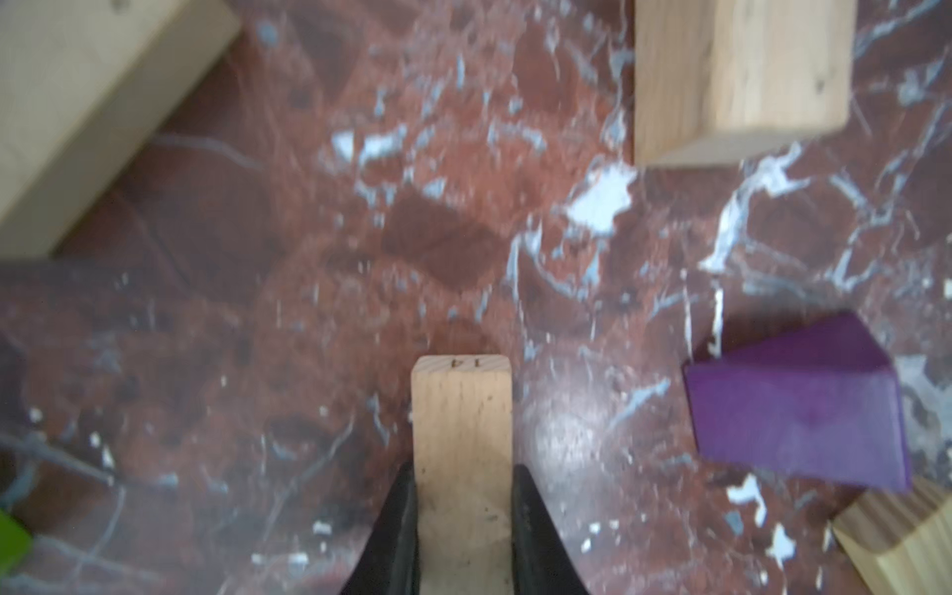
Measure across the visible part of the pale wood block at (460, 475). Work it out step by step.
Real size ≈ 2.4 cm
Endpoints: (415, 475), (512, 475)
Size in pixels = 512 - 415 = 97 px
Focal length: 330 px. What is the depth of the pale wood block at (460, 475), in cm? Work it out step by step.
Depth = focal length × real size / size in pixels = 330 × 2.4 / 97 = 8.2 cm
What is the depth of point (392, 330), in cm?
9.4
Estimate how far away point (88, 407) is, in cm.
9.0
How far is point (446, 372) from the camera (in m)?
0.082
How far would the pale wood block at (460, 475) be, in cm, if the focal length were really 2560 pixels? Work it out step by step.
Depth = focal length × real size / size in pixels = 2560 × 2.4 / 97 = 63.3 cm
